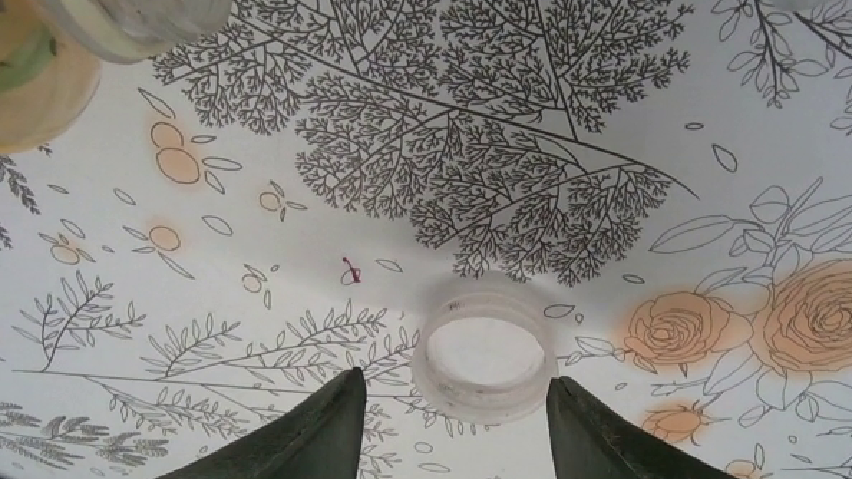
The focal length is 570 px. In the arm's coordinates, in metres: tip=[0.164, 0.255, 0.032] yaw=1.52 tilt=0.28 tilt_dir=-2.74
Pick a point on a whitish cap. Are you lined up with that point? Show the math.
Whitish cap: pixel (484, 346)
Going straight down, the gripper lands at: (465, 331)
Offset right in the picture ≈ 0.005 m
Offset up in the picture ≈ -0.005 m
Picture right, in the arm's axes = (cos(yaw), sin(yaw)) = (cos(1.52), sin(1.52)) = (0.051, 0.999)
Picture up, in the arm's axes = (-sin(yaw), cos(yaw)) = (-0.999, 0.051)
Move = offset right · picture right + offset up · picture up = 0.005 · (0.051, 0.999) + (-0.005) · (-0.999, 0.051) = (0.005, 0.005) m
Target = tip + move = (0.164, 0.255) + (0.005, 0.005) = (0.169, 0.260) m
Length of the move = √(0.005² + 0.005²) = 0.007 m
Lined up (within 0.02 m)? 0.007 < 0.02, so yes
